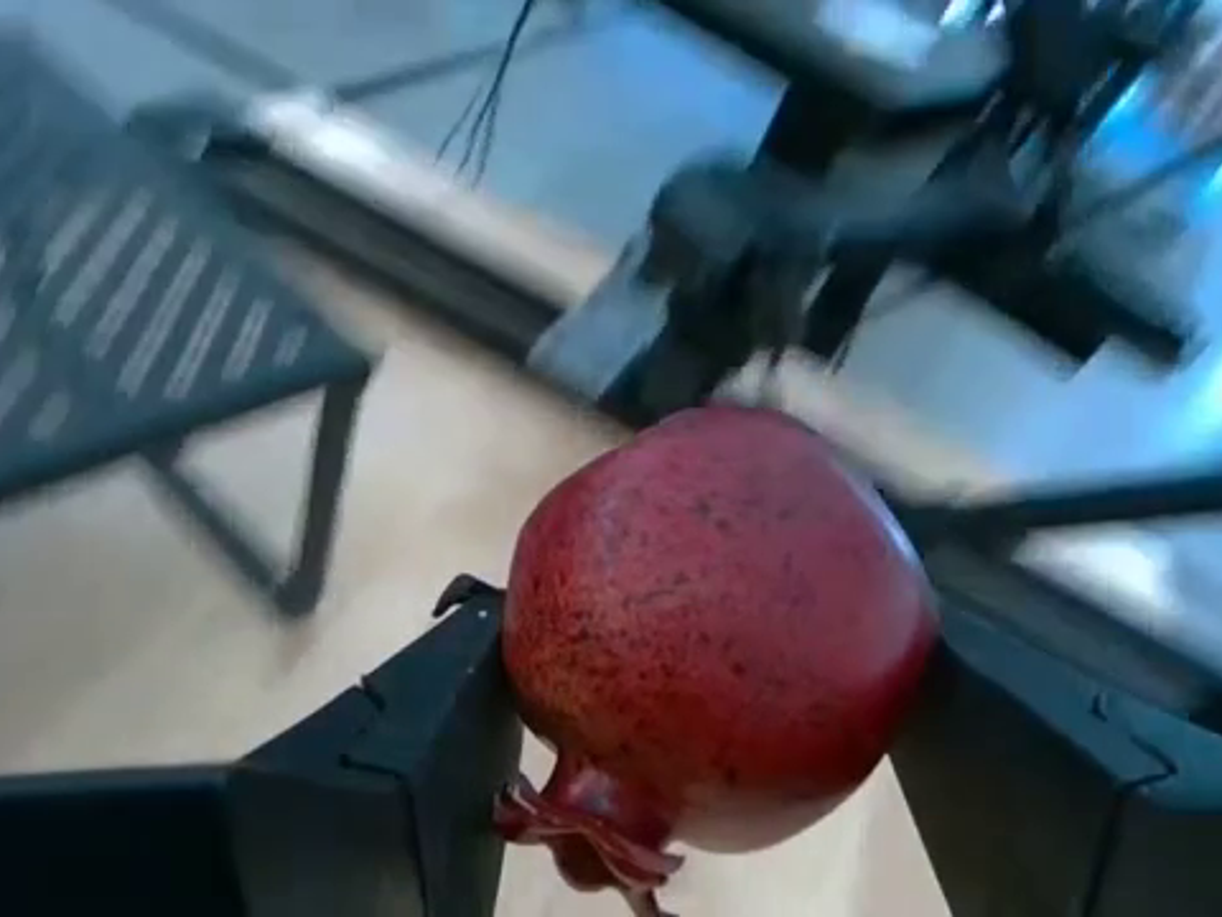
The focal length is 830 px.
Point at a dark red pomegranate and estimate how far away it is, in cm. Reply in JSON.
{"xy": [714, 627], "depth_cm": 7.8}
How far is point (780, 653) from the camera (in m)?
0.078
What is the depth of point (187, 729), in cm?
28.5
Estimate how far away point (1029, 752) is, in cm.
7.1
